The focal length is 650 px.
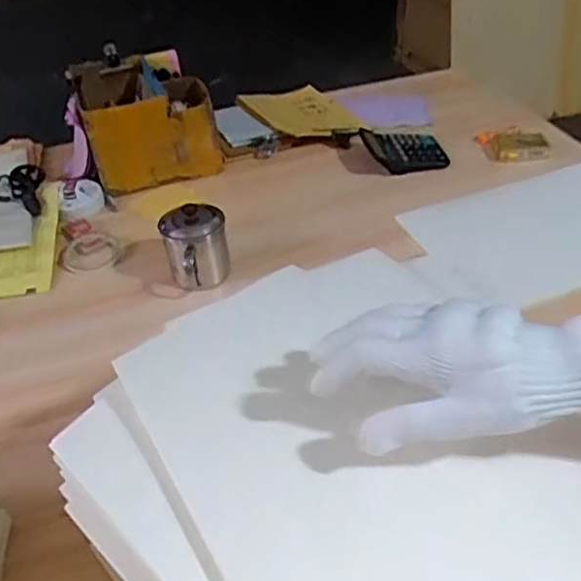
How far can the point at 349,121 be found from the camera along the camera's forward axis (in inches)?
53.99

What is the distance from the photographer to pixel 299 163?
1.215m

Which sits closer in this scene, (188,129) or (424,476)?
(424,476)

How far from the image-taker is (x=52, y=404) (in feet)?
2.704

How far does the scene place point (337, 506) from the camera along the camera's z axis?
402 millimetres

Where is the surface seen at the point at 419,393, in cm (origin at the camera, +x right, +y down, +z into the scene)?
(7.7, 6.2, 38.8)

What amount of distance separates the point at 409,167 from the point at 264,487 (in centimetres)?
86.9

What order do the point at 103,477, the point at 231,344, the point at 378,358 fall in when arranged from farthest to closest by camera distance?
the point at 231,344
the point at 103,477
the point at 378,358

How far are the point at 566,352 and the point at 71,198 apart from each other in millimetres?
940

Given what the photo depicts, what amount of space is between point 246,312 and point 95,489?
182 mm

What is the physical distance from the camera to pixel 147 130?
111.4cm

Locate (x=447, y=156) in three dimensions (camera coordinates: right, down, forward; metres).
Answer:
(0.281, -0.239, 1.164)

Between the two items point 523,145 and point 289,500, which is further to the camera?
point 523,145

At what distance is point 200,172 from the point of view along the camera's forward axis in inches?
45.94

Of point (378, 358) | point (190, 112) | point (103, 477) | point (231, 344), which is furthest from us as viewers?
point (190, 112)

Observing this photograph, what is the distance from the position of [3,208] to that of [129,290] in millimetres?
323

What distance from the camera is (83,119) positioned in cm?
109.0

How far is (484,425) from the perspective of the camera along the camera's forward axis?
14.51 inches

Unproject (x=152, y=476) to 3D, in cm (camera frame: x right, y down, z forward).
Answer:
(-9.4, 12.7, 44.3)

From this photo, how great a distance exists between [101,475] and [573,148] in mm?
1128

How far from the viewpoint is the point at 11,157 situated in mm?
1251

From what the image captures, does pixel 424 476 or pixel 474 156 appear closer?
pixel 424 476

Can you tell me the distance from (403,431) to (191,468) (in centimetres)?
15.0
